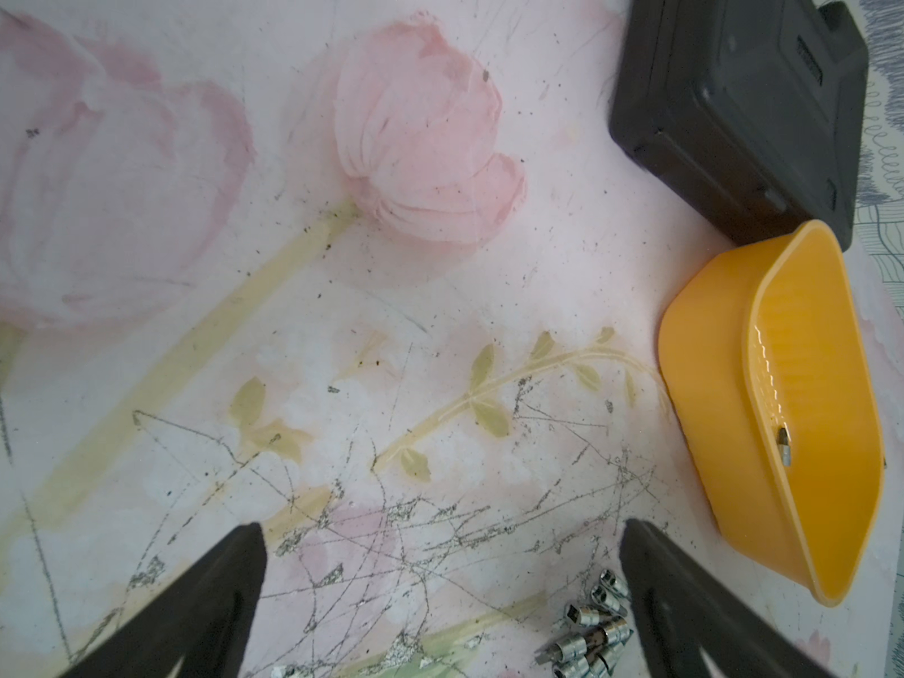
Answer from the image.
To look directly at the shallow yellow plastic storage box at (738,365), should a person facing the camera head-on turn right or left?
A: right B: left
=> B
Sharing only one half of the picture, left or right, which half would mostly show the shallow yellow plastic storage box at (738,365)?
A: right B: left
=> A
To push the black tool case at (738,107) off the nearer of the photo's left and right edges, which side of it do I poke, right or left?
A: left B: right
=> A
